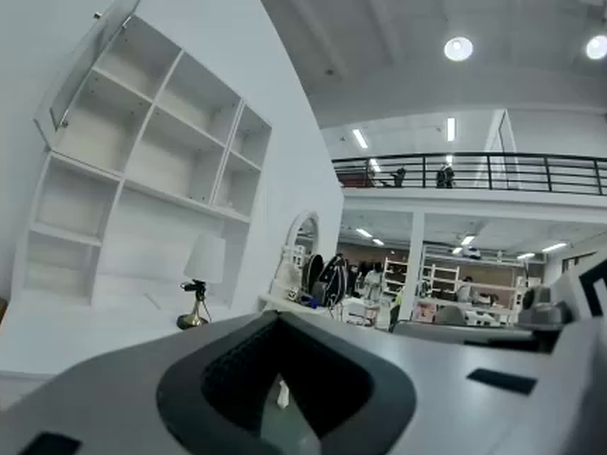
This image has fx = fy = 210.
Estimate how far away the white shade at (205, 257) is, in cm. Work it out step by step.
True span ≈ 18.3 cm
Edge pixels: (202, 280), (210, 234)
Span in pixels = √((210 - 202)² + (280 - 234)²) = 47 px
Depth = focal length · true span / span in pixels = 210 · 18.3 / 47 = 81.8 cm
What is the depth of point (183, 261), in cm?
118.0
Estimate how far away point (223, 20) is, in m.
1.28
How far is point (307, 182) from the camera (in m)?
2.25
